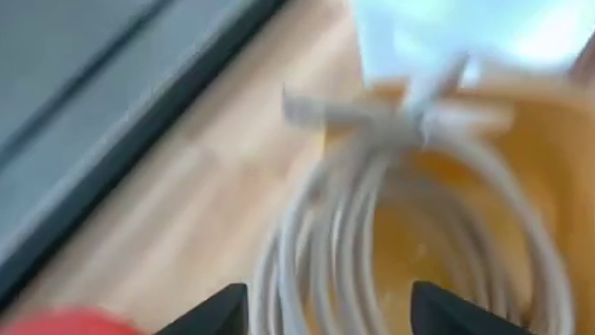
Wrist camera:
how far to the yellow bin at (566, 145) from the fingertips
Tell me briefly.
From the end effector fingertips to the yellow bin at (566, 145) it is 7.2 in.
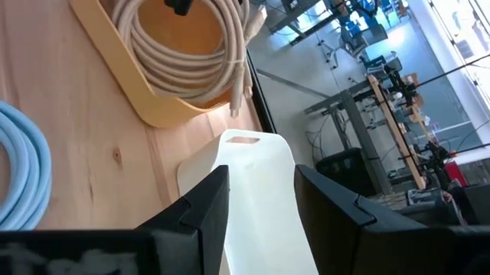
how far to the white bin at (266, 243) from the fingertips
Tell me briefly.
From the end effector fingertips to the white bin at (266, 243) it is 10.5 in.
